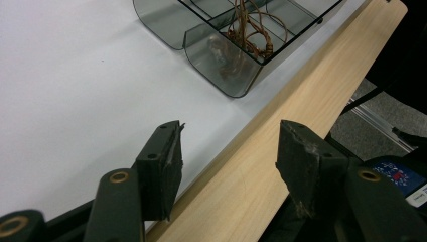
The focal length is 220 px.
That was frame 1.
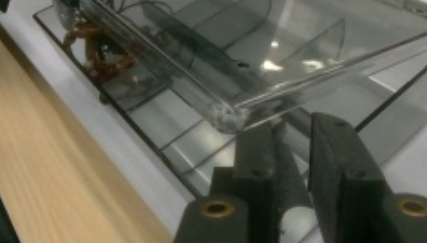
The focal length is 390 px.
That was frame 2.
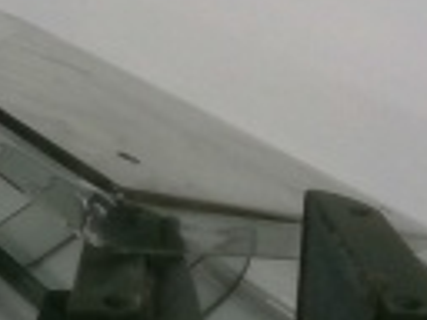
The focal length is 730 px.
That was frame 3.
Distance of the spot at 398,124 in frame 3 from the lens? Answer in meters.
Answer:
0.294 m
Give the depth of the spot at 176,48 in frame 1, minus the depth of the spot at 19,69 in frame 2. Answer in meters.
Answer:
-0.133 m
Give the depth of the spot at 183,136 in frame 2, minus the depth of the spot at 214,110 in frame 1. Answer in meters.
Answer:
0.041 m
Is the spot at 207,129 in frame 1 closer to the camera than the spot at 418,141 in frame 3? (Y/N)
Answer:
Y
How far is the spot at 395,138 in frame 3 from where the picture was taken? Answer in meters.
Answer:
0.288 m
